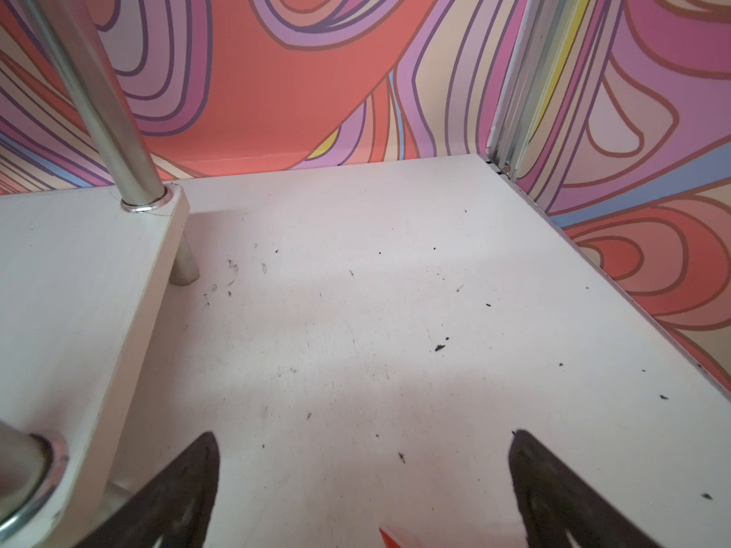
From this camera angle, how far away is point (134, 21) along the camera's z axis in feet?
0.961

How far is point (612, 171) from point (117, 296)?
0.412m

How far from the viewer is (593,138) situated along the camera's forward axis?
324 millimetres

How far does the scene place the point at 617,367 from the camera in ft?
0.656

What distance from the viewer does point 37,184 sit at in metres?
0.359

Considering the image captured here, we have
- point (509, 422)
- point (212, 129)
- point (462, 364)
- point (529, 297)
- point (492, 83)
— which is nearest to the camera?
point (509, 422)

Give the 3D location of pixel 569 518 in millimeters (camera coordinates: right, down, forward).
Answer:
(46, 51, 69)

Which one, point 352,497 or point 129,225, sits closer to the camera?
point 352,497

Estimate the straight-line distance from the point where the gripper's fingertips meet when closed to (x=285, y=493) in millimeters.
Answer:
82

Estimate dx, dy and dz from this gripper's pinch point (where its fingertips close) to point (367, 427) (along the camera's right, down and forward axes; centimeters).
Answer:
(0.4, 3.0, 7.6)

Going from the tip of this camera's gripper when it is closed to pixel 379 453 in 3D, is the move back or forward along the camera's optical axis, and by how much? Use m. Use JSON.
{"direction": "forward", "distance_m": 0.067}

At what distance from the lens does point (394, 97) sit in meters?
0.382

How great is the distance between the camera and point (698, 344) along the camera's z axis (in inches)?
10.07

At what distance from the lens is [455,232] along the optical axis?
0.967 ft

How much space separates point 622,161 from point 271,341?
0.352m

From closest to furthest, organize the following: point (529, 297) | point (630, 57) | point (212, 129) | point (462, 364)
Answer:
1. point (462, 364)
2. point (529, 297)
3. point (630, 57)
4. point (212, 129)

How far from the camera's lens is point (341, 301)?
0.233 metres

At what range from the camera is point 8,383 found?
11.3 centimetres

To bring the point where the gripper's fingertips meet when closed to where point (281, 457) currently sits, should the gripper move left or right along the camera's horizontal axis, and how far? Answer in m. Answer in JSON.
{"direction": "left", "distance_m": 0.041}

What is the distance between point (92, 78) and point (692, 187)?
0.409m

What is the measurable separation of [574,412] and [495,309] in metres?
0.076

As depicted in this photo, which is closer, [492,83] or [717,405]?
[717,405]

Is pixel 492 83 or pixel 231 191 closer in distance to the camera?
pixel 231 191

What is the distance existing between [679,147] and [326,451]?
0.342m

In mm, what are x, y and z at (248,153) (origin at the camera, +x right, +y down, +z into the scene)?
(-149, -143, 385)

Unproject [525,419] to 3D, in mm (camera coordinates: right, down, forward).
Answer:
(91, 77, 176)

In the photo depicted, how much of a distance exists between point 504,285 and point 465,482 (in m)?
0.144
